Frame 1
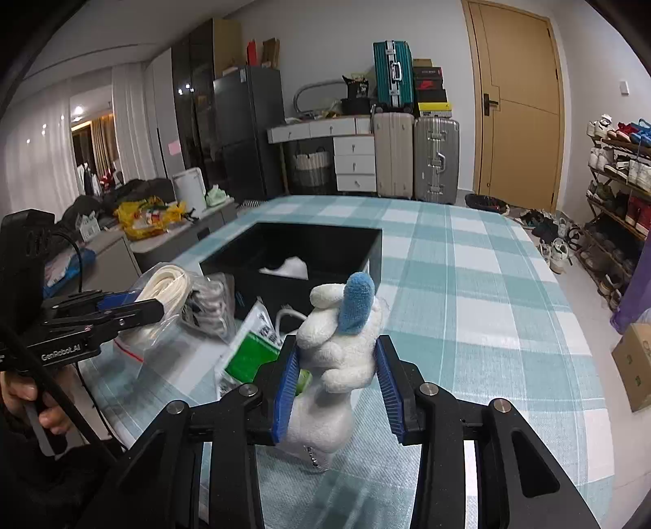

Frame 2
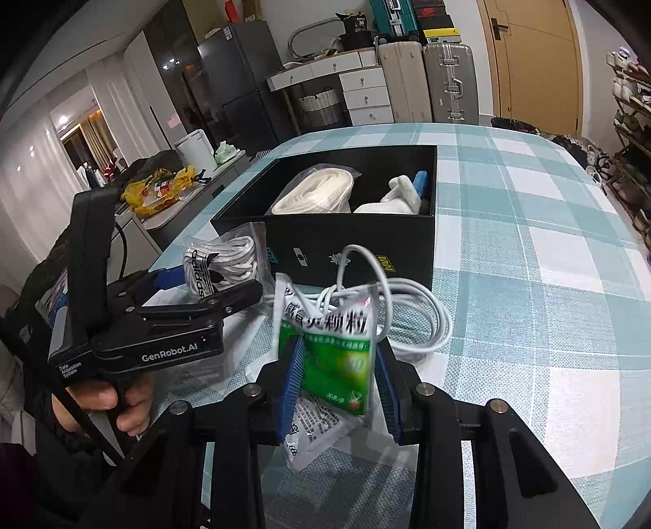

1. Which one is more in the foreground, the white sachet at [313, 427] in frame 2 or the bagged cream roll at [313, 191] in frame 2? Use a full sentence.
Of the bagged cream roll at [313, 191] in frame 2 and the white sachet at [313, 427] in frame 2, the one nearer the lens is the white sachet.
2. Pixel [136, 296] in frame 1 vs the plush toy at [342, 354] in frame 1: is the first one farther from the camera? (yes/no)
yes
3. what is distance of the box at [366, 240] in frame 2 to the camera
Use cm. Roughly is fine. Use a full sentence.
The box at [366, 240] in frame 2 is at a depth of 15 cm.
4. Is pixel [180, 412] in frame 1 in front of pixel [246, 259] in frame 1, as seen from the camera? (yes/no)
yes
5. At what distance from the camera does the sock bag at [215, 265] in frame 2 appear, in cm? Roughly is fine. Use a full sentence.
The camera is separated from the sock bag at [215, 265] in frame 2 by 18 cm.
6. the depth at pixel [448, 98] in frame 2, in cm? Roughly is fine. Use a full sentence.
The depth of pixel [448, 98] in frame 2 is 125 cm.
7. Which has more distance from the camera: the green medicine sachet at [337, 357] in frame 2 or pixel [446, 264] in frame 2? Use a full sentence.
Comparing the green medicine sachet at [337, 357] in frame 2 and pixel [446, 264] in frame 2, the more distant object is pixel [446, 264] in frame 2.
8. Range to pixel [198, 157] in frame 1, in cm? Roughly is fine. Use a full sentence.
Pixel [198, 157] in frame 1 has a depth from the camera of 239 cm.
